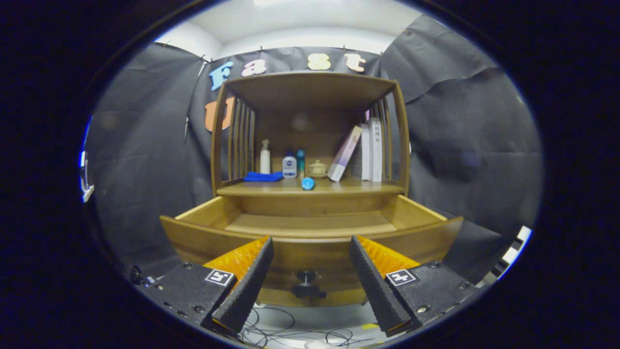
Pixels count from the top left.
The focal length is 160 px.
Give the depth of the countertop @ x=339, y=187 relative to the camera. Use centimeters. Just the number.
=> 47.9
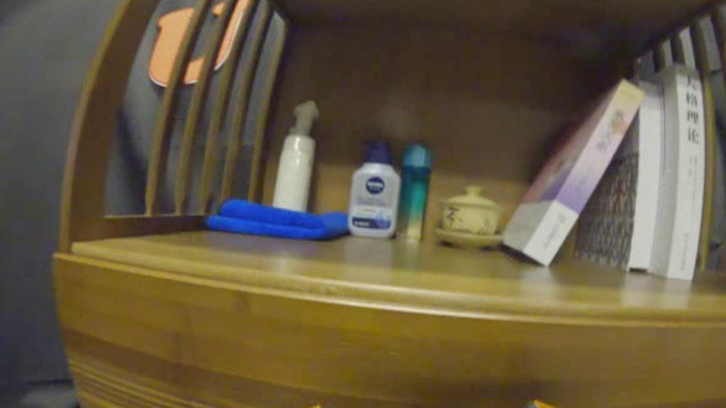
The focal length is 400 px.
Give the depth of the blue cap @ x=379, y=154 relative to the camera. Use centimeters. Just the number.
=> 54.0
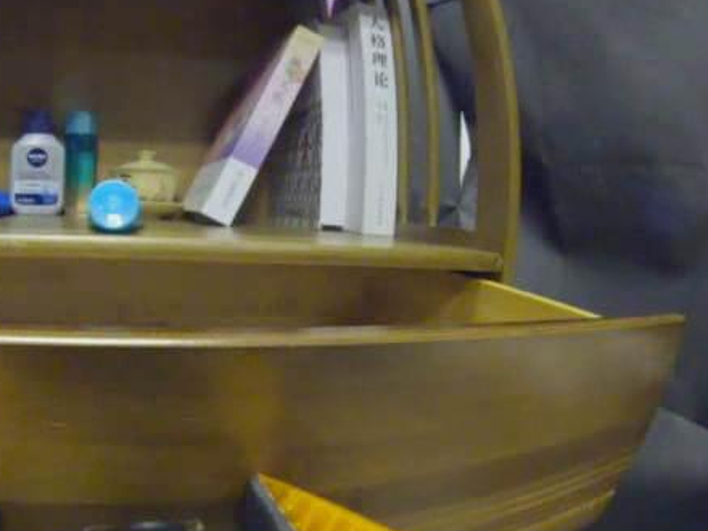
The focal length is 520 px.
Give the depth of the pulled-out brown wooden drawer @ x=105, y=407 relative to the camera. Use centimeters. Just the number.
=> 12.5
